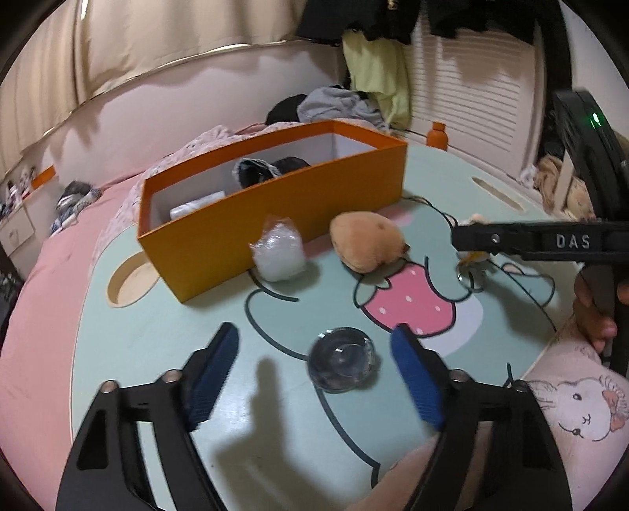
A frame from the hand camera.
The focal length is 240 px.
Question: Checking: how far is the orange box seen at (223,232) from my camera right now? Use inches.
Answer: about 6.2in

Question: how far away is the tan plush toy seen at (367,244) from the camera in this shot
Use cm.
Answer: about 16.5cm

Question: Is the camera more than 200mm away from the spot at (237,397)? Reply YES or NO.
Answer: NO

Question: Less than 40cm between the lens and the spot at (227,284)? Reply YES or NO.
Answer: YES

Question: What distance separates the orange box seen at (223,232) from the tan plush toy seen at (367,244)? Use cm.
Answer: about 10.0cm

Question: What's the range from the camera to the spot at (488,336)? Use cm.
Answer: about 12.9cm

